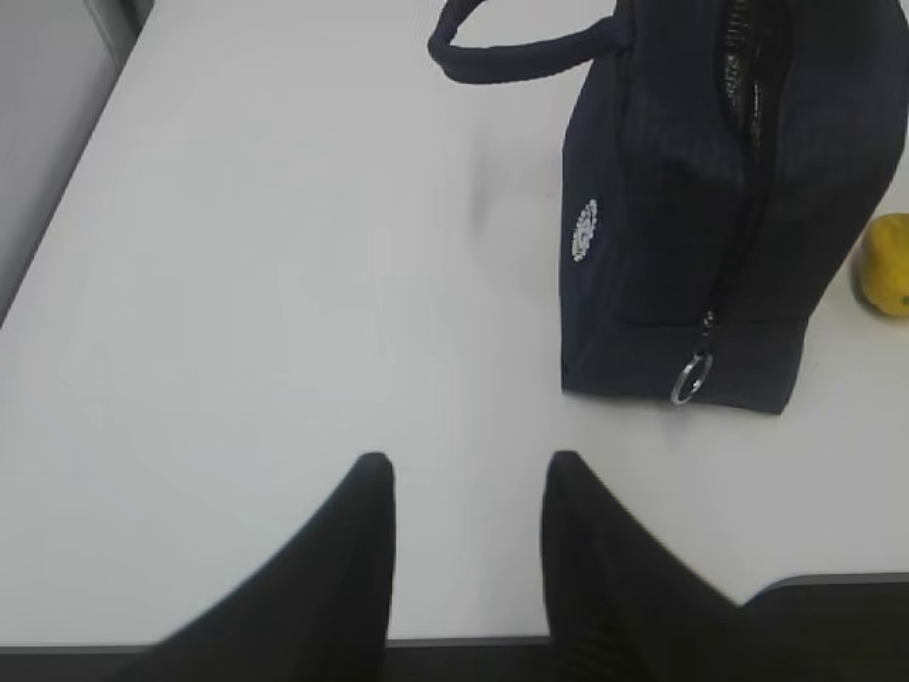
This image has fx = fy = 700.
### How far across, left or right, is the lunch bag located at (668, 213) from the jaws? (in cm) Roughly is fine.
Right 9 cm.

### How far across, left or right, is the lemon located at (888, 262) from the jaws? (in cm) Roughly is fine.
Right 25 cm.

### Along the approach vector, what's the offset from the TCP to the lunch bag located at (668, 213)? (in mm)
200 mm.

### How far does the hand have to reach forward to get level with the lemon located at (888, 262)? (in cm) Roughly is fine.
31 cm.

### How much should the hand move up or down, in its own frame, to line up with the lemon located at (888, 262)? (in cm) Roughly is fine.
Down 4 cm.

